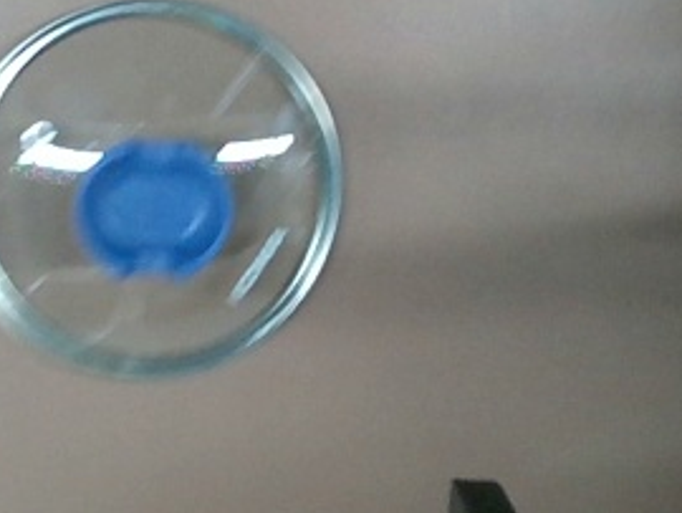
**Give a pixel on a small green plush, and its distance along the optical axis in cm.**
I can't answer that: there isn't a small green plush in the photo.

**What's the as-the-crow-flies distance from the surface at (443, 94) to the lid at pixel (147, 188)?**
My estimate is 14.9 cm.

